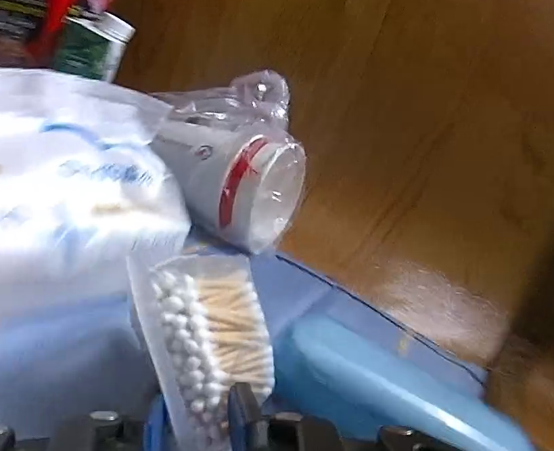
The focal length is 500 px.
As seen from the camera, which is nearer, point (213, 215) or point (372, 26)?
point (213, 215)

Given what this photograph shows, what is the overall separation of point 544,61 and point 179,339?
15.47 inches

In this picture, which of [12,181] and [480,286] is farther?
[480,286]

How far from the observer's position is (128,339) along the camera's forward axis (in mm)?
216

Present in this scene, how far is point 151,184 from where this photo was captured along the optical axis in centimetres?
25.8

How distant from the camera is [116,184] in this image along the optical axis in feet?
0.790

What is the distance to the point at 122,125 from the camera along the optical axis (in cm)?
25.2

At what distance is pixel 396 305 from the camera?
422 millimetres

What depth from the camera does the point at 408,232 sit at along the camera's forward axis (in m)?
0.435

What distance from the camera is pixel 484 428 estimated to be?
0.211 m

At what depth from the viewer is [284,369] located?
22.8 cm

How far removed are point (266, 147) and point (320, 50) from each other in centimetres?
12.4

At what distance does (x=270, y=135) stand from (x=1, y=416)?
296 millimetres

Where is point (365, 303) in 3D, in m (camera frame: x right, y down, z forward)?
(0.072, 0.061, 0.400)

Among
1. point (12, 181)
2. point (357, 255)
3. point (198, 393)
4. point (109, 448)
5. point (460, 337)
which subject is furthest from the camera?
point (357, 255)

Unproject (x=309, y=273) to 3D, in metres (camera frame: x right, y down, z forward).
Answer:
(0.026, 0.038, 0.406)

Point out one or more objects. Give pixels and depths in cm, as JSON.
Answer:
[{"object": "white tissue pack", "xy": [18, 220], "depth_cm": 18.4}, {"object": "blue case", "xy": [383, 389], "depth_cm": 21.4}]

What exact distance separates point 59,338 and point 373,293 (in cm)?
28.9
